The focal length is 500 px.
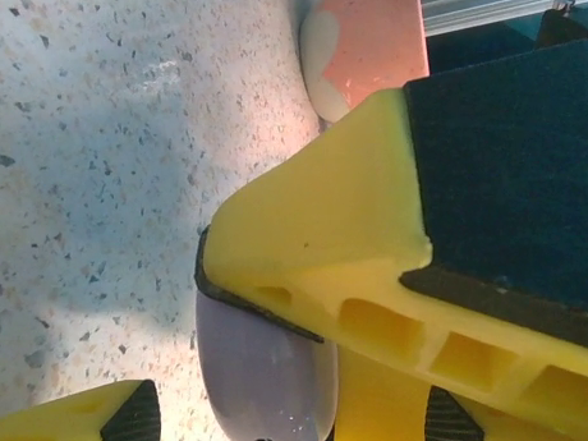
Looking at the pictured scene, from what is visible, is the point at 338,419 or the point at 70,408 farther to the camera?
the point at 338,419

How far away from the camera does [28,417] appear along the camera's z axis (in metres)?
0.074

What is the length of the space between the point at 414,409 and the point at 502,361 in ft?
0.186

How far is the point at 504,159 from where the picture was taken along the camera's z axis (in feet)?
0.204

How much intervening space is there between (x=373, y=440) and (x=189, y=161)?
103mm

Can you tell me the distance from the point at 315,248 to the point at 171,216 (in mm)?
97

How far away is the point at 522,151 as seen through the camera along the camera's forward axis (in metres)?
0.063

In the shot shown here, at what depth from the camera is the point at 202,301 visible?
8.8 cm

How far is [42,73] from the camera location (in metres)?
0.107

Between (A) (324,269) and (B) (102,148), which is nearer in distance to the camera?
(A) (324,269)

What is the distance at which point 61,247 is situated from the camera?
0.350 feet

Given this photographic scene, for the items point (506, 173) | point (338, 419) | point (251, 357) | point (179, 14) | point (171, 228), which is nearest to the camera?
point (506, 173)

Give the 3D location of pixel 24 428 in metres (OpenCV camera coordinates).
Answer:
(-0.039, 0.031, 0.071)

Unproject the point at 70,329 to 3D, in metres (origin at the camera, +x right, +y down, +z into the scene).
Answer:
(-0.048, 0.024, 0.106)

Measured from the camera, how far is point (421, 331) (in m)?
0.064

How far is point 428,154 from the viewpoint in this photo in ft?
0.212

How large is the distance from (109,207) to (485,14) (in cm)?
60.2
